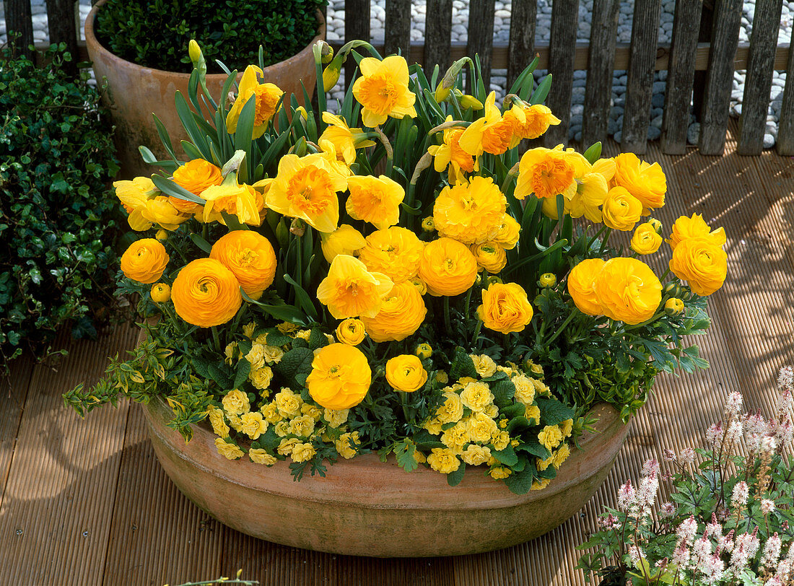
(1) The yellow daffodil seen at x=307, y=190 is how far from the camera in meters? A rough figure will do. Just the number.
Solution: 1.2
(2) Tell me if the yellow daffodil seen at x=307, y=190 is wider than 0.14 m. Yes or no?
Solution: no
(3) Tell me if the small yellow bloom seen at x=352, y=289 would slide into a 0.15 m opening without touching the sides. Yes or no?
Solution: yes
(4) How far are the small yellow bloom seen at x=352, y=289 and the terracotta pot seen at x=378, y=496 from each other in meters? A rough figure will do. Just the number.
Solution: 0.3
